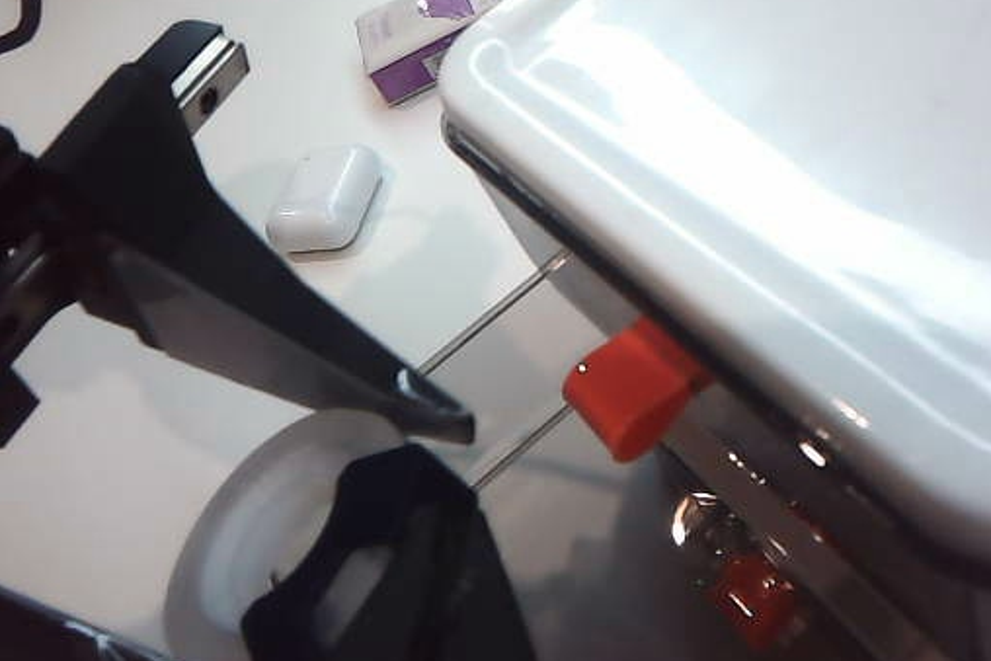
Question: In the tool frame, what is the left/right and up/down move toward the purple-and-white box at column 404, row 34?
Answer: left: 6.6 centimetres, down: 7.8 centimetres

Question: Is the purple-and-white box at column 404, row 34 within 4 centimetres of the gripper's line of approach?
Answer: no

